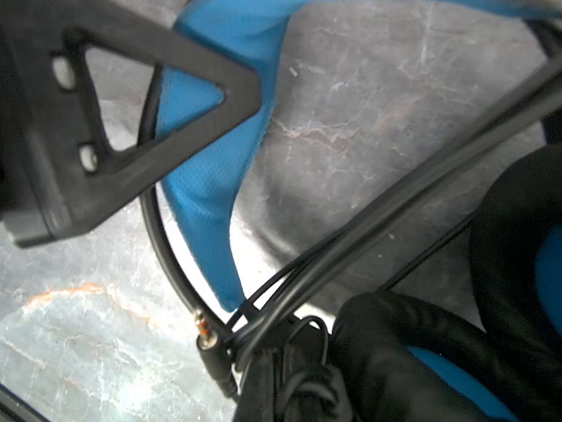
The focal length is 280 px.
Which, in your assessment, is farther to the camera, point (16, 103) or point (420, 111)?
point (420, 111)

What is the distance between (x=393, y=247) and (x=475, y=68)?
0.09 m

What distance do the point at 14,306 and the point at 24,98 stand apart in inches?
8.36

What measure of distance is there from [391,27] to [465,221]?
9.8 cm

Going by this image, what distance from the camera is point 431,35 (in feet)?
0.43

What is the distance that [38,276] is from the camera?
19.3 cm

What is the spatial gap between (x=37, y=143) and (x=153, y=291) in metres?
0.13

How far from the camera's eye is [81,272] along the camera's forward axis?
0.19 meters

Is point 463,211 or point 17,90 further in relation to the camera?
point 463,211

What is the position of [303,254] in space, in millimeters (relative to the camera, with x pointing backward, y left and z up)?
(-158, -13, -23)

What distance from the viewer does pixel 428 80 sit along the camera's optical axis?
135 mm

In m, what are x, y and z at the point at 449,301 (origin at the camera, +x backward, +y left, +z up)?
(-0.150, -0.090, -0.045)

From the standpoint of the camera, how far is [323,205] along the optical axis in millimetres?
153

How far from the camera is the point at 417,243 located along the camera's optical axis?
0.485ft

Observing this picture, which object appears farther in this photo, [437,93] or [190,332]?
[190,332]

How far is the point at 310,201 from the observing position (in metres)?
0.15

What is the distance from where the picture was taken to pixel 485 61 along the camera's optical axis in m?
0.13
